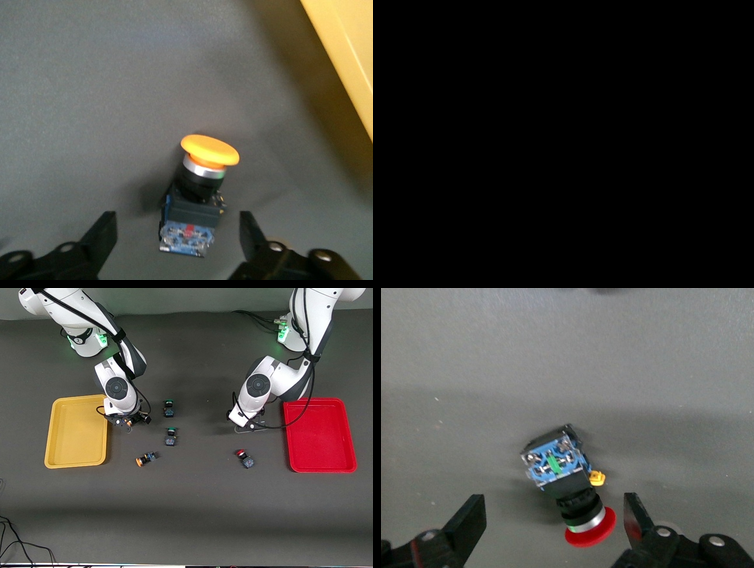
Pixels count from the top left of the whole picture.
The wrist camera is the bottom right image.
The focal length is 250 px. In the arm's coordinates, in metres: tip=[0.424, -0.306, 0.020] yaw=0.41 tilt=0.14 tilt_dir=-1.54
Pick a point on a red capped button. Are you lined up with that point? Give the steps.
Red capped button: pixel (565, 489)
Going straight down, the gripper lands at: (555, 509)
Error right in the image ≈ 0.007 m
Error up in the image ≈ 0.017 m
Image right, in the arm's axes = (cos(yaw), sin(yaw)) = (cos(0.41), sin(0.41)) = (0.917, 0.399)
Image up, in the arm's axes = (-sin(yaw), cos(yaw)) = (-0.399, 0.917)
Move = error right × image right + error up × image up = 0.007 × (0.917, 0.399) + 0.017 × (-0.399, 0.917) = (0.000, 0.018) m
Target = tip + move = (0.424, -0.306) + (0.000, 0.018) = (0.424, -0.288) m
Length of the move = √(0.000² + 0.018²) = 0.018 m
Lined up (within 0.02 m)? 0.018 < 0.02, so yes
